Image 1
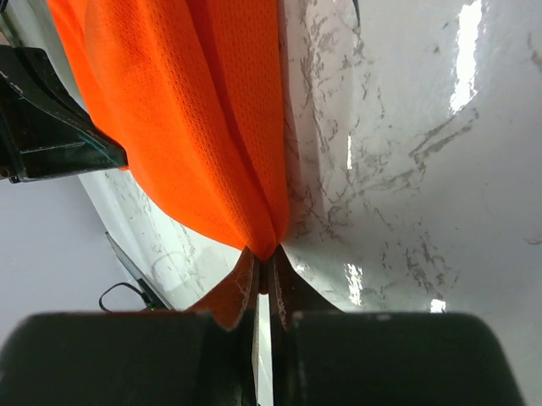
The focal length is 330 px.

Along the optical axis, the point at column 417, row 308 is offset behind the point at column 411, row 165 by 0.9 inches.
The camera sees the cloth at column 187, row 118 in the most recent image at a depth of 4.3 inches.
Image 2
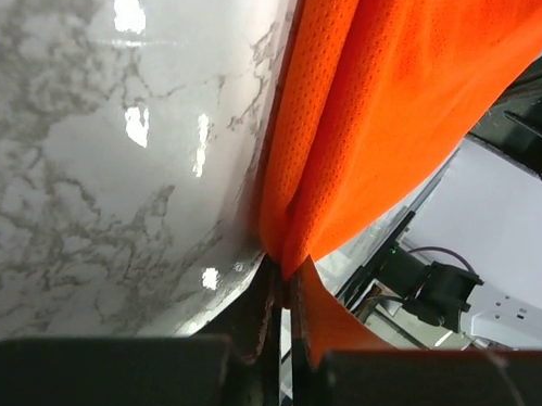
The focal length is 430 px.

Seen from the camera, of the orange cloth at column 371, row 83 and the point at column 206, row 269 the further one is the point at column 206, row 269.
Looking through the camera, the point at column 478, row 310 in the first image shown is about 3.5 inches away.
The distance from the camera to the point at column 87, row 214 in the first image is 30.6 inches.
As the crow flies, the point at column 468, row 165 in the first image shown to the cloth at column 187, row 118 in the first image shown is 3.3 inches.
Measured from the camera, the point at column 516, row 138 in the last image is 10.5 inches away.
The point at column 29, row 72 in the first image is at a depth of 9.9 inches.
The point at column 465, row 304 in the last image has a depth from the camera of 21.7 inches.
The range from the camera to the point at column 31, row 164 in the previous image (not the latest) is 10.1 inches.
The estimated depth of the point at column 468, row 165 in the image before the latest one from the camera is 2.9 inches.
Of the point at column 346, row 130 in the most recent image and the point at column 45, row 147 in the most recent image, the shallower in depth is the point at column 45, row 147 in the most recent image.
